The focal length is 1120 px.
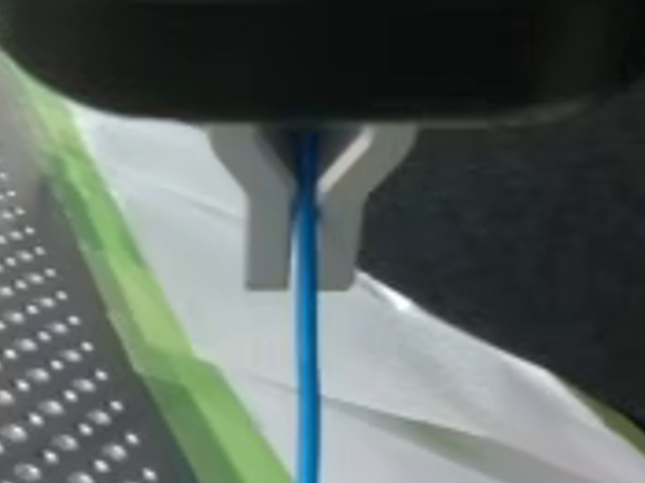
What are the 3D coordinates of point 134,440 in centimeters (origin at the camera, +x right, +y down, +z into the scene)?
(-6.9, 7.4, 41.2)

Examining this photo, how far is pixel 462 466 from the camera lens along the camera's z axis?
1.911 ft

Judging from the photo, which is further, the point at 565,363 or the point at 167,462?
the point at 565,363

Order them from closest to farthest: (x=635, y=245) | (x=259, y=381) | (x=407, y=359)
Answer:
1. (x=259, y=381)
2. (x=407, y=359)
3. (x=635, y=245)

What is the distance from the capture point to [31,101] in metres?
0.735

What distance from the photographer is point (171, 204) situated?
0.710 metres

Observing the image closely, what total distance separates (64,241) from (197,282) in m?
0.085

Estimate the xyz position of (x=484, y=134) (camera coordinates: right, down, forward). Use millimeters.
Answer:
(123, -82, 863)

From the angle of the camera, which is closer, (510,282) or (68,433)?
(68,433)

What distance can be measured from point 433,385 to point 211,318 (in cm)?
17.5

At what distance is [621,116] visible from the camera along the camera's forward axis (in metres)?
0.824

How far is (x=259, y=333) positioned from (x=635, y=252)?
0.353 meters

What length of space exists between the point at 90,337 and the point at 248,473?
90 millimetres

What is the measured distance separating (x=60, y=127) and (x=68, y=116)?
3.6cm

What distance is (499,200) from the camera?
0.858 m

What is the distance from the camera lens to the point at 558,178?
2.762 ft

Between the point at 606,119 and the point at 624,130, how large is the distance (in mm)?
15

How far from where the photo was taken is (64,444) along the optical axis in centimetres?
38.7

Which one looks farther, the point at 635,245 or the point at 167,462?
the point at 635,245

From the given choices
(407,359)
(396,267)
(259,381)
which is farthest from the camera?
(396,267)

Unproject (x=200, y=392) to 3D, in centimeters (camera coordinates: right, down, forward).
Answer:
(-5.2, 6.4, 47.6)

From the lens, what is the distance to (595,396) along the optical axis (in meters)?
0.841

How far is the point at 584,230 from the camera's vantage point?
0.838 metres
